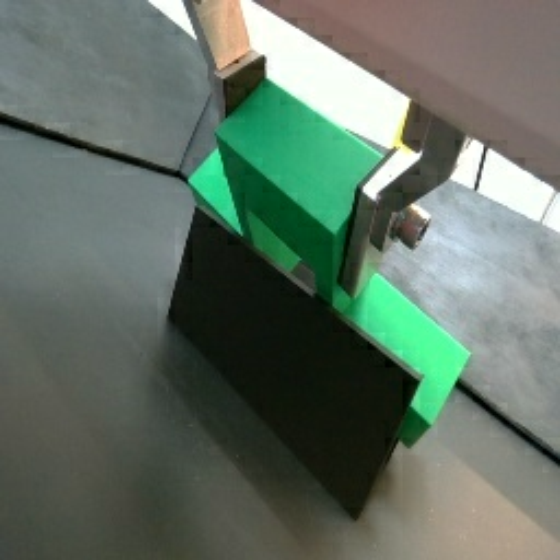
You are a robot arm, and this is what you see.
Question: Which is at less depth: the surface at x=274, y=226 or the surface at x=320, y=534?
Answer: surface at x=320, y=534

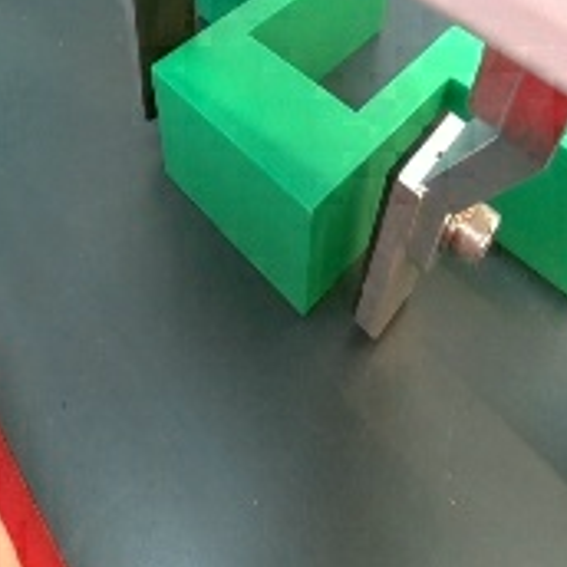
Question: Which is at less depth: the surface at x=166, y=192 or the surface at x=295, y=417?
Answer: surface at x=295, y=417

